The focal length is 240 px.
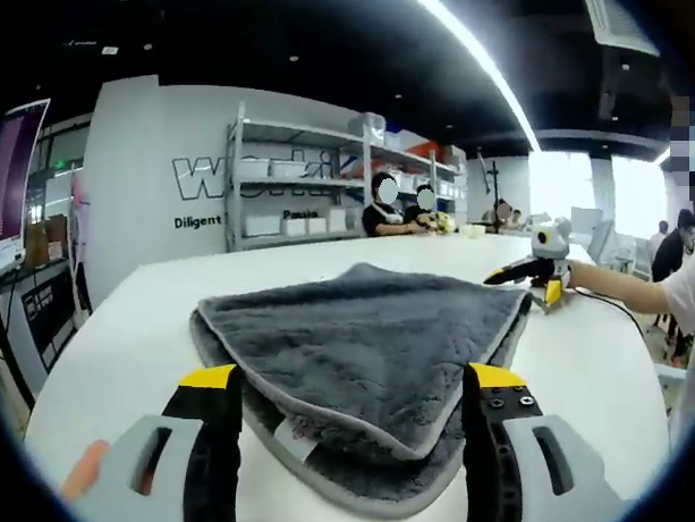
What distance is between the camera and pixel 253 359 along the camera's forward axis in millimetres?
176

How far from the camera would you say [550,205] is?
3774 millimetres

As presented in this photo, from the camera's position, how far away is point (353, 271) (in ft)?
1.461

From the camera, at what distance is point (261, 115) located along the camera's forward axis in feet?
7.658

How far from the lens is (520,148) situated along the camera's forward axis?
391.1 centimetres

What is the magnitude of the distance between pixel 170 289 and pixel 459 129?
195.65 inches

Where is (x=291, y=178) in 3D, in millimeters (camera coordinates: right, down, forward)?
(-546, -807, 2220)

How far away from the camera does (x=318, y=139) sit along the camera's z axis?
248.4cm

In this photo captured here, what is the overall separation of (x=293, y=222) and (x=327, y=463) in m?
2.461

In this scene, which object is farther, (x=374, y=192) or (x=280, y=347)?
(x=374, y=192)

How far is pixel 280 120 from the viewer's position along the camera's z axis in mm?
2495

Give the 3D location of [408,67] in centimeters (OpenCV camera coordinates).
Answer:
(71.2, -227.5, 207.5)

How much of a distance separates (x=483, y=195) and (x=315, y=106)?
4.137 meters

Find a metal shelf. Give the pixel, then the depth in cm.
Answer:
(324, 184), 252.4 cm

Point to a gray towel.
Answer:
(367,333)

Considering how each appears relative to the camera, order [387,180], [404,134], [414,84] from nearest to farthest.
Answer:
[387,180] → [414,84] → [404,134]

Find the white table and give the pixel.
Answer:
(118,319)

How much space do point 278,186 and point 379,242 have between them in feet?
6.343

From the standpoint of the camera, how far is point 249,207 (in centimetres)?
245.2
